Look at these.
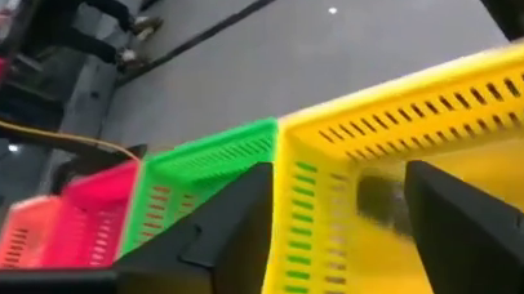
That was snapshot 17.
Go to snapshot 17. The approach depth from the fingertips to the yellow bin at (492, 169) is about 7.6 cm.
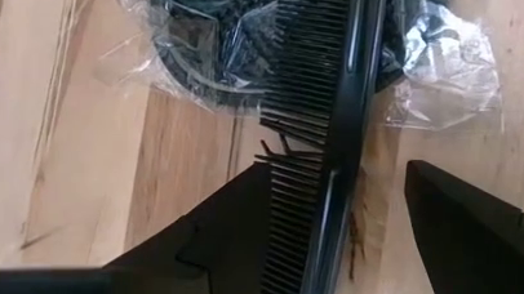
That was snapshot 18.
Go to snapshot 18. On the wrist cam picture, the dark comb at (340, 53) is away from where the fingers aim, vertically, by 3.0 cm up.
